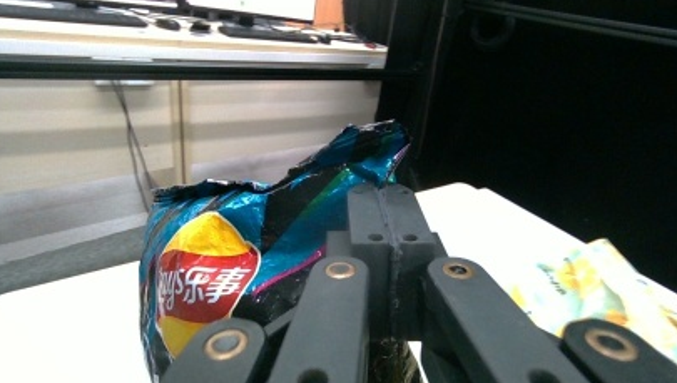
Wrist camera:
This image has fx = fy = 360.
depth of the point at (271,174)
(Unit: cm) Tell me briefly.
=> Relative to the camera, the point at (271,174) sits at a depth of 184.3 centimetres.
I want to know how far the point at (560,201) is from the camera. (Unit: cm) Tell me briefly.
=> The z-distance from the camera to the point at (560,201) is 135.6 centimetres.
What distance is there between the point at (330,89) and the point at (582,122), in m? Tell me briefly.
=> Measured point to point, the point at (330,89) and the point at (582,122) are 1.071 metres apart.
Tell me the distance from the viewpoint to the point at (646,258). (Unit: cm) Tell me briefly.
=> The range from the camera to the point at (646,258) is 117.8 centimetres.
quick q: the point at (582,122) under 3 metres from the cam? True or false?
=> true
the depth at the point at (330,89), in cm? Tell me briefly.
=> Seen from the camera, the point at (330,89) lies at a depth of 177.6 centimetres.
